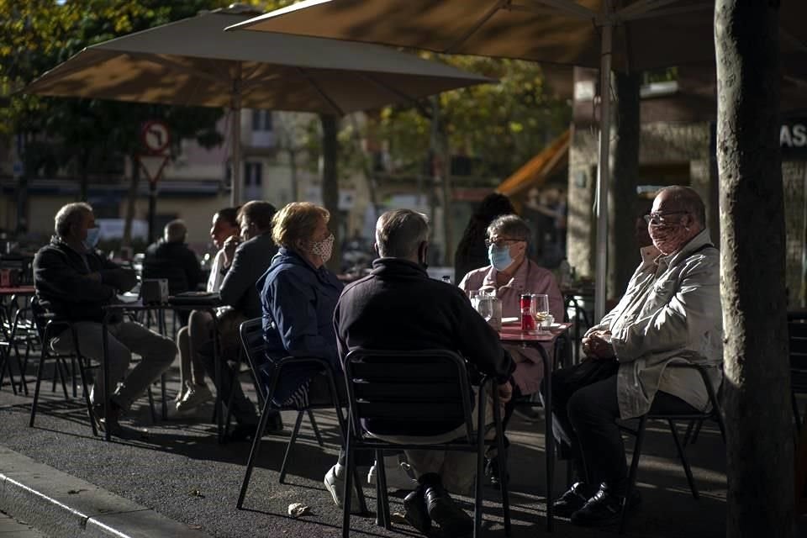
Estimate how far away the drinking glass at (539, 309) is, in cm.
669.9
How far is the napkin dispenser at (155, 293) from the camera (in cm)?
833.6
